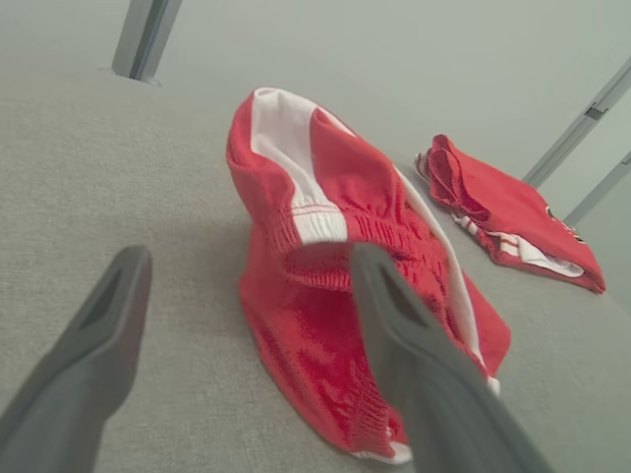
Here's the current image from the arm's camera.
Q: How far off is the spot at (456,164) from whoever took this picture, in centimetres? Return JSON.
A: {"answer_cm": 55.4}
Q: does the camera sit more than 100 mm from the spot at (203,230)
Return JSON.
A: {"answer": true}
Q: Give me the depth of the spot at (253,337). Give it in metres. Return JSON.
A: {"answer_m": 0.256}
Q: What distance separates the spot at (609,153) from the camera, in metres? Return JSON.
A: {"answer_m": 1.216}
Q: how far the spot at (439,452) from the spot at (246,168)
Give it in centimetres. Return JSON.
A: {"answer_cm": 16.2}
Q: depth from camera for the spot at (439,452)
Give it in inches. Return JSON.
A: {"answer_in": 2.7}
